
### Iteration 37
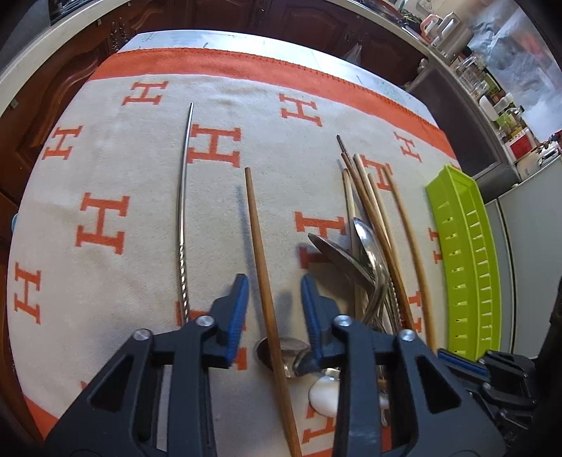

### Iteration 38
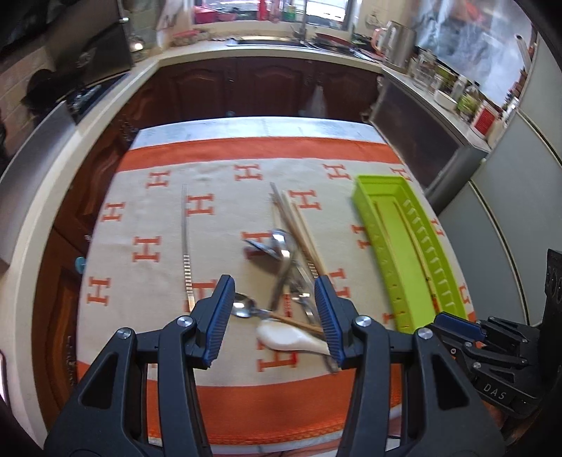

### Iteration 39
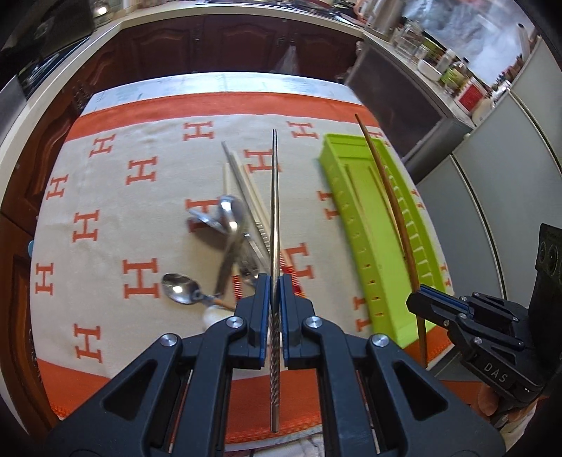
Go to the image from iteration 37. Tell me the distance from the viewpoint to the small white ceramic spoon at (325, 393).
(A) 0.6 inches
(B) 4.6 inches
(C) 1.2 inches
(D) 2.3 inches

B

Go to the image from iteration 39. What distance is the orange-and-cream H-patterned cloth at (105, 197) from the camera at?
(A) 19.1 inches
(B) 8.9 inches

B

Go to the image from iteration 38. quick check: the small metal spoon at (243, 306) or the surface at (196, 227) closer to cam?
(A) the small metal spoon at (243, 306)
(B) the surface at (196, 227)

A

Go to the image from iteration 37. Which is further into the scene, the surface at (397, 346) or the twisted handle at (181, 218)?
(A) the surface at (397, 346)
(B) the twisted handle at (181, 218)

B

